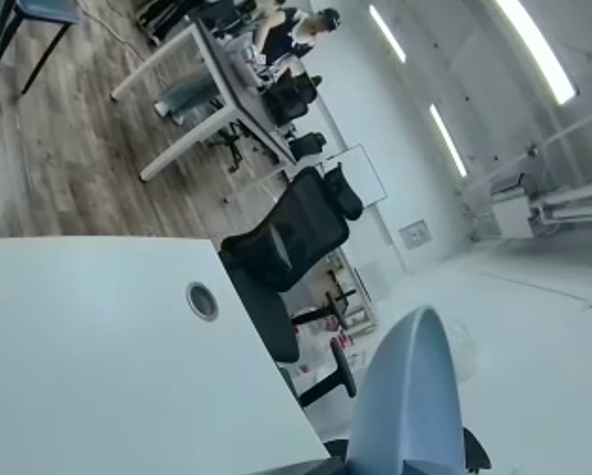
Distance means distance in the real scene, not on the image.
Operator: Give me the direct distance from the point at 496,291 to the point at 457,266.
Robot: about 200.3 centimeters
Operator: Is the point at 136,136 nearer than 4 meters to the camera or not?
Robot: yes
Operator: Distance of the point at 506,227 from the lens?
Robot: about 325.0 centimeters
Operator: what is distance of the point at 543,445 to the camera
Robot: about 52.0 centimeters
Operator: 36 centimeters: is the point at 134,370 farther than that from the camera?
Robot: no
